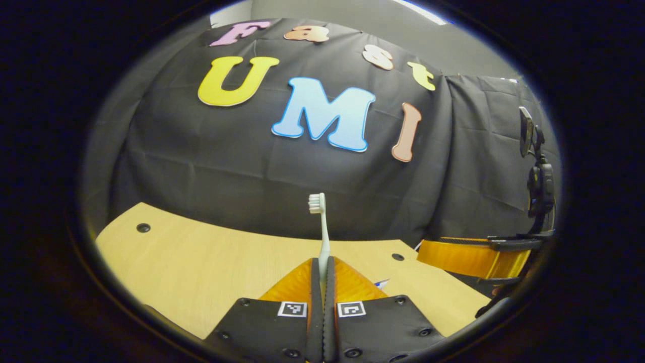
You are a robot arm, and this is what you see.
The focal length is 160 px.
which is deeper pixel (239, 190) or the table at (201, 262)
pixel (239, 190)

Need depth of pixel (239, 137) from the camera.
approximately 594 millimeters

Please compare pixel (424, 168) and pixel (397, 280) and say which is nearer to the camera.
pixel (397, 280)

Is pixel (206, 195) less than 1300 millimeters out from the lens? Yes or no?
yes

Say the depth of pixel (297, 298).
approximately 72 millimeters

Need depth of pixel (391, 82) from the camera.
approximately 692 millimeters

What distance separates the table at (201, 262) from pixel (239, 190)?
approximately 415 millimeters

